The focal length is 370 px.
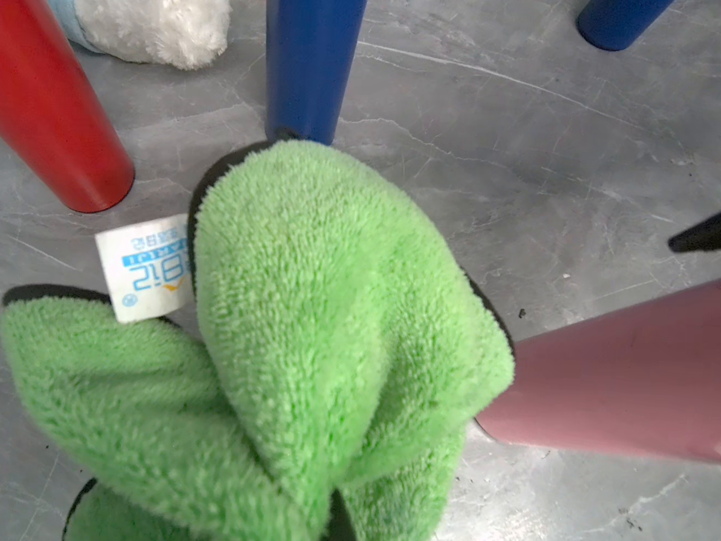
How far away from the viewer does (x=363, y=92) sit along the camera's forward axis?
37.4cm

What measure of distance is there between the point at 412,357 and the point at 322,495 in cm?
3.8

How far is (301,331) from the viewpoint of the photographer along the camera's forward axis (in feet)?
0.25

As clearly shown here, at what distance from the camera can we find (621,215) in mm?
386

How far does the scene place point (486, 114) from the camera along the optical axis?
398 mm

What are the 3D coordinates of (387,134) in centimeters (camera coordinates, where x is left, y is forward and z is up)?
(-2.3, 36.2, 12.2)

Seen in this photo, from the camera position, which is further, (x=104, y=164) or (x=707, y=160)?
(x=707, y=160)

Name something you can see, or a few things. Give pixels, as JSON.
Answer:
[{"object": "small white tag", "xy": [145, 267]}]

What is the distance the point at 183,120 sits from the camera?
318mm

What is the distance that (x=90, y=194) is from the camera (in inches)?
9.83

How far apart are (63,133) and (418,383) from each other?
0.818 feet

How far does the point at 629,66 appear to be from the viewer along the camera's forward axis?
0.47 metres

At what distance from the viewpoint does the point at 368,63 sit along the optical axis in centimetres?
38.9

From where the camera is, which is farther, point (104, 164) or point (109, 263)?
point (104, 164)

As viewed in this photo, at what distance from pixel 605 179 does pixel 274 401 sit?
0.43 metres

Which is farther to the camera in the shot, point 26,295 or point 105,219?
point 105,219

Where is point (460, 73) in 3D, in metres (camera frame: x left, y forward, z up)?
(-0.101, 0.411, 0.196)

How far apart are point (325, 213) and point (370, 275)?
0.060ft
